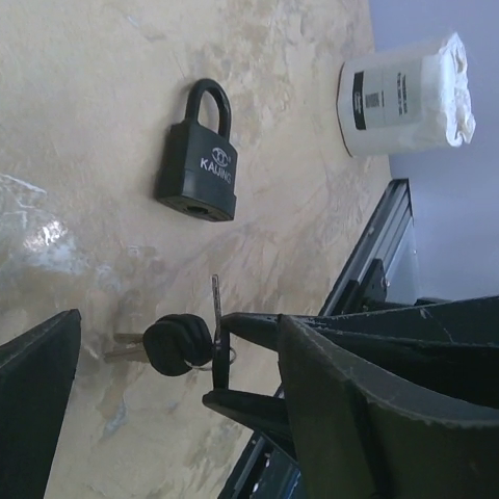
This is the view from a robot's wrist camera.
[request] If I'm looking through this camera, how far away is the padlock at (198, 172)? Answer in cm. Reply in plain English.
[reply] The estimated depth of the padlock at (198, 172) from the camera is 23.8 centimeters.
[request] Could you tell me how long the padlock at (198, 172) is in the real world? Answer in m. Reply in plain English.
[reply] The physical length of the padlock at (198, 172) comes to roughly 0.089 meters.
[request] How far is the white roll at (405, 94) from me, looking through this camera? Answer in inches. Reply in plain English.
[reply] From the viewpoint of this photo, the white roll at (405, 94) is 15.9 inches away.
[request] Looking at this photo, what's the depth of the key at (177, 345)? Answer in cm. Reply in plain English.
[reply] From the viewpoint of this photo, the key at (177, 345) is 18.3 centimeters away.
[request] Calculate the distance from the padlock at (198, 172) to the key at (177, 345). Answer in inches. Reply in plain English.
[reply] Between the padlock at (198, 172) and the key at (177, 345), the distance is 4.1 inches.
